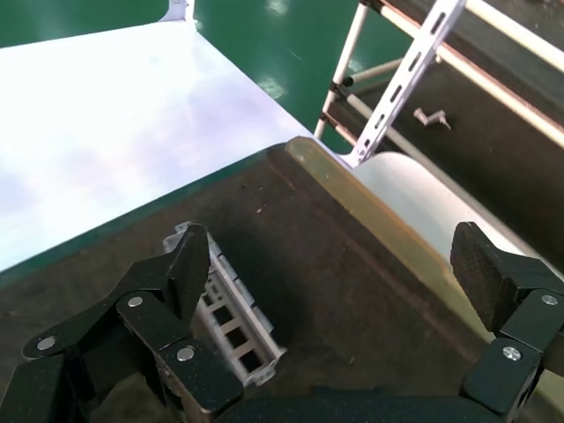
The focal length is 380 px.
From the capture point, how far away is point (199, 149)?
51.5cm

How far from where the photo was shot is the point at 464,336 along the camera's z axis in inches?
13.35

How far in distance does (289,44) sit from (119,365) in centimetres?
198.8

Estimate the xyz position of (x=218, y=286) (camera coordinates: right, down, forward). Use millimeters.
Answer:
(-49, 59, 302)

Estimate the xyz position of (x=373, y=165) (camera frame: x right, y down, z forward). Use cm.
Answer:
(12.1, -6.1, 50.3)

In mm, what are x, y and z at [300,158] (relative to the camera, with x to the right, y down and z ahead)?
(22, -59, 425)

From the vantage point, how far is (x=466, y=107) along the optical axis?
1.306m

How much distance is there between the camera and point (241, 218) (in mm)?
371

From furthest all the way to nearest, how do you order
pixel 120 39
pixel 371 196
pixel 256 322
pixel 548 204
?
pixel 548 204, pixel 120 39, pixel 371 196, pixel 256 322

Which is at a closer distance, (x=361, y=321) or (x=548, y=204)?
(x=361, y=321)

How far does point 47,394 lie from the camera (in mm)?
78

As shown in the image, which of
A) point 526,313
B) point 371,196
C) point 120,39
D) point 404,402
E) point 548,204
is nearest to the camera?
point 404,402

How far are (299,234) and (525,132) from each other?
1.319 meters

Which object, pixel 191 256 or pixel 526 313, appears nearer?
pixel 526 313

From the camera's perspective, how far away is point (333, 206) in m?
0.395

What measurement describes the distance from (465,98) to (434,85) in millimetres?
129

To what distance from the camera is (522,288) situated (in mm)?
107

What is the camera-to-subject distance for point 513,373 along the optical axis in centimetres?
7.4

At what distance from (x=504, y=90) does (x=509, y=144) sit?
1.916ft

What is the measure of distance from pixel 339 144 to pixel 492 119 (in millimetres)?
574

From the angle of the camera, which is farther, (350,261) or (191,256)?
(350,261)

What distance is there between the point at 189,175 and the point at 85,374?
1.308 feet

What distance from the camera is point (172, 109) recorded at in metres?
0.547
